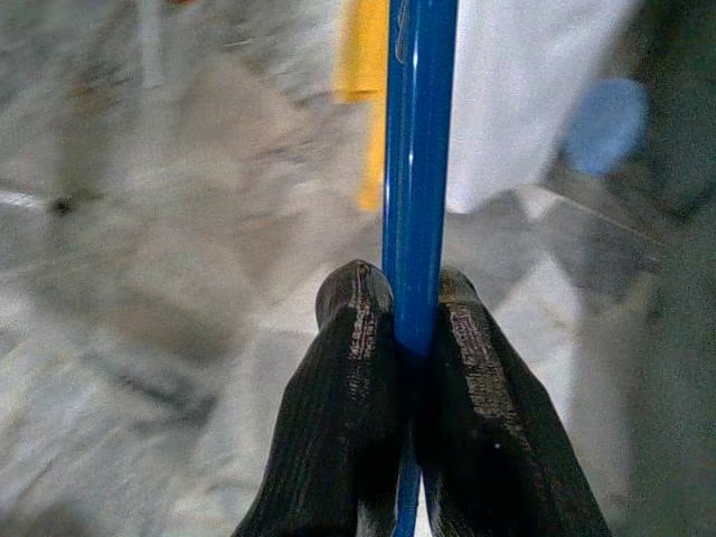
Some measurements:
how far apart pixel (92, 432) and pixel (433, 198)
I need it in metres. Approx. 0.902 m.
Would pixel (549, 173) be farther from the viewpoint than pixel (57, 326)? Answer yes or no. Yes.
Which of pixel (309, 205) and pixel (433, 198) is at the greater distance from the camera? Pixel (309, 205).
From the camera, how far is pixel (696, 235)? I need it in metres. Approx. 0.802 m.
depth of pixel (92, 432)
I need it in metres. Approx. 0.781 m.
